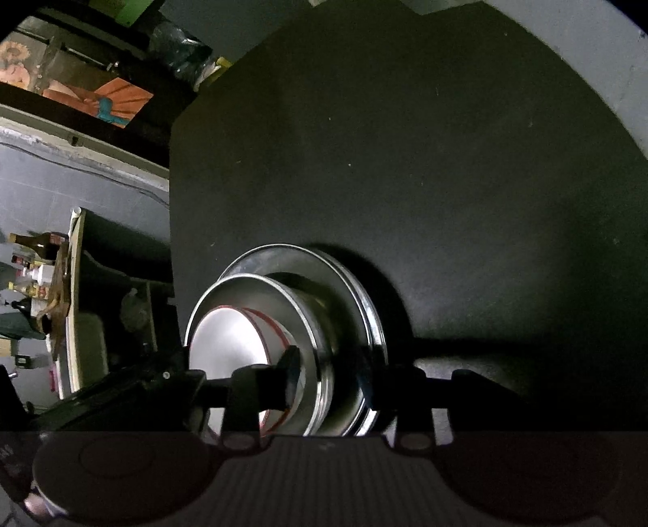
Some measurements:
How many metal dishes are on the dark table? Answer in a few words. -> Two metal dishes
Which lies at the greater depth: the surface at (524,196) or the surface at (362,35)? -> The surface at (362,35)
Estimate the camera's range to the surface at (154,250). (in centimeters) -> 112.0 cm
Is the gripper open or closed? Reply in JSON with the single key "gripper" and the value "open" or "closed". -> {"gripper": "open"}
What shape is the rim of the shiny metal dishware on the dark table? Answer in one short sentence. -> The rim is round.
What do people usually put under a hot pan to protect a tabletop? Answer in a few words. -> A trivet or heat-proof mat
